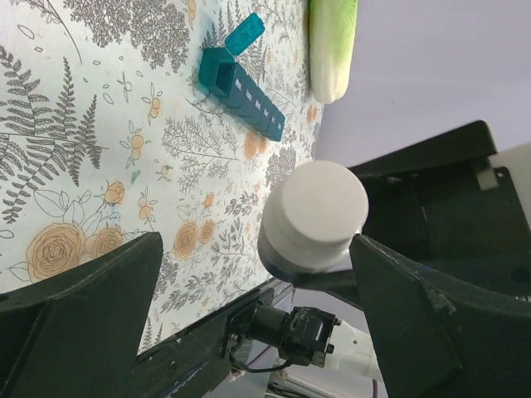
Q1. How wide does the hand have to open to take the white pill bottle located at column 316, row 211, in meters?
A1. 0.043 meters or so.

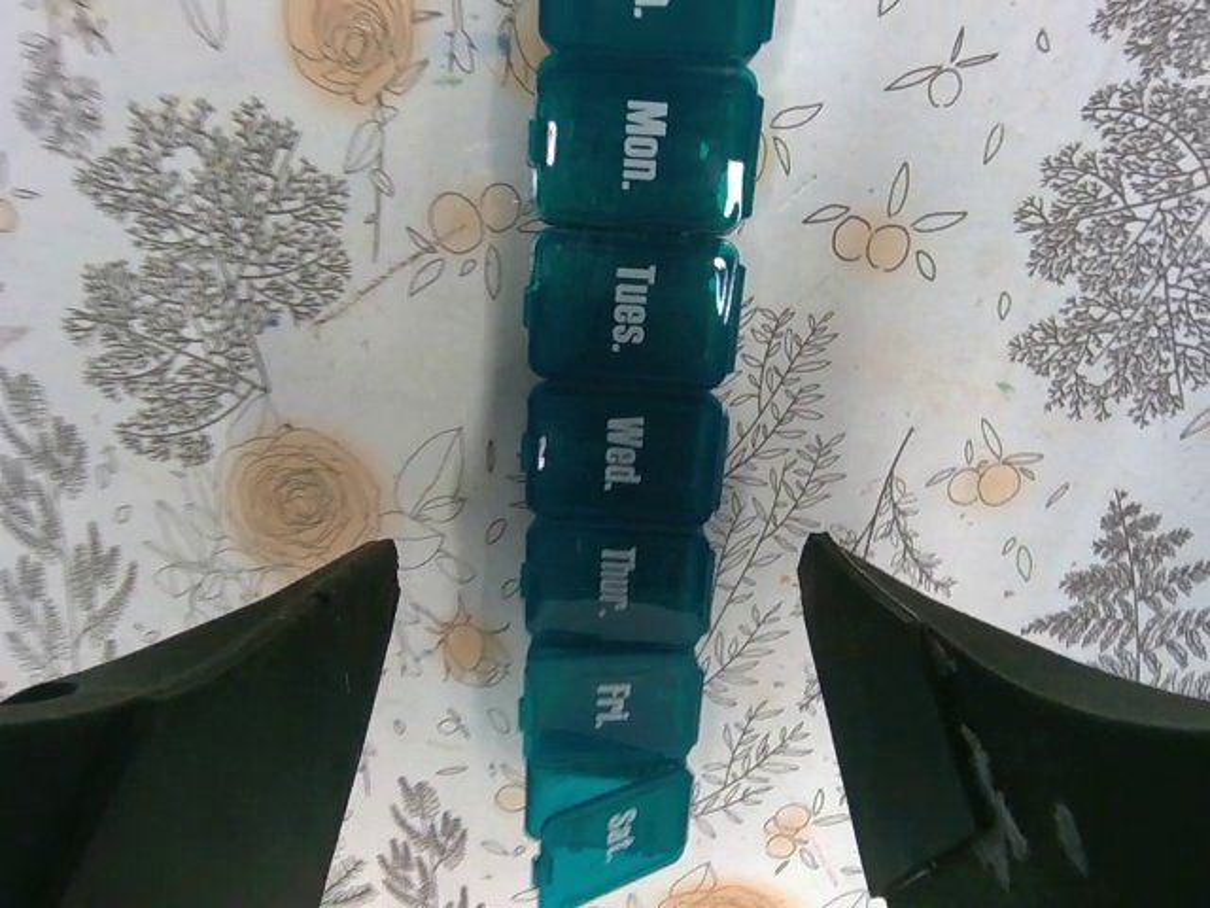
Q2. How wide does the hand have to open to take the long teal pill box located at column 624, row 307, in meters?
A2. 0.027 meters or so.

